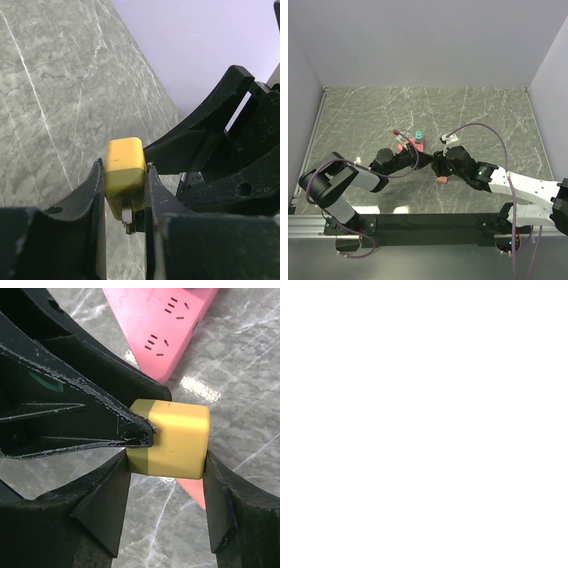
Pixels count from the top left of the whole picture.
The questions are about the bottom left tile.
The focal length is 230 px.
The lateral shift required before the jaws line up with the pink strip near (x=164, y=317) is 0.006 m to the left.
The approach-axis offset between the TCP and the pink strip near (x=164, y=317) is 0.150 m.
